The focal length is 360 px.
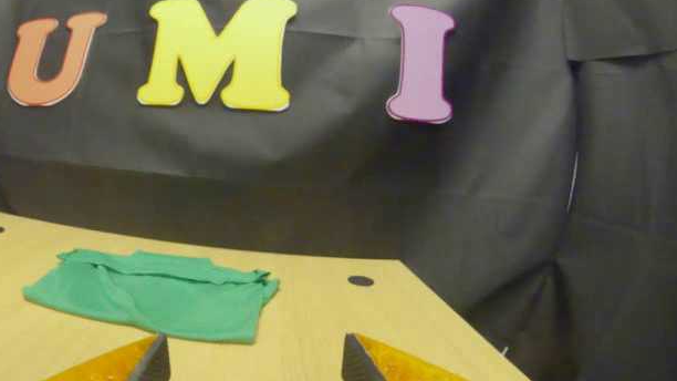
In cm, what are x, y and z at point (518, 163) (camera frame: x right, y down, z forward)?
(43.7, -7.0, 77.2)

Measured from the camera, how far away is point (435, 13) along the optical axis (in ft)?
2.406

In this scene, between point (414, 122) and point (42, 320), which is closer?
point (42, 320)

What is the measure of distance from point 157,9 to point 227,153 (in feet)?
1.552

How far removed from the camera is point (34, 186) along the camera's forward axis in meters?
0.665

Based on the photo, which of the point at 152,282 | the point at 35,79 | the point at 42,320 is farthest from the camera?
the point at 35,79

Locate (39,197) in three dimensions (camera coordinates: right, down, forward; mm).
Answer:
(-763, 24, 675)

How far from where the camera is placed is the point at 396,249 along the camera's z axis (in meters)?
0.848

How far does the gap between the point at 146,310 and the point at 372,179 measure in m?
0.541

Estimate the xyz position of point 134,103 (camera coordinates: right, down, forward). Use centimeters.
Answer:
(-45.9, -23.1, 69.2)

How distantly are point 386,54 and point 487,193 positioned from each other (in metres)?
0.420

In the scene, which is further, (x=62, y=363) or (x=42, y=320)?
(x=42, y=320)

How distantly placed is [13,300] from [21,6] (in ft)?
3.437

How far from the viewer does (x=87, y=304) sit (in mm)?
406

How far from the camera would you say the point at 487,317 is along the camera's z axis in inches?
31.77

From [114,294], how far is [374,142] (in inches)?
23.75

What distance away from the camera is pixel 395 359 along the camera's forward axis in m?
0.122

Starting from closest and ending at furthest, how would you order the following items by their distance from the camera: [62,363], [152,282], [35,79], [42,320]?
[62,363] < [42,320] < [152,282] < [35,79]

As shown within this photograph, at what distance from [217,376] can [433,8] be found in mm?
934

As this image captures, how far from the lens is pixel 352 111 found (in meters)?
0.732

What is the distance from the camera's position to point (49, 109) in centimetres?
65.4

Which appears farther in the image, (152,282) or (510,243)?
(510,243)

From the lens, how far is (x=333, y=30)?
29.06 inches
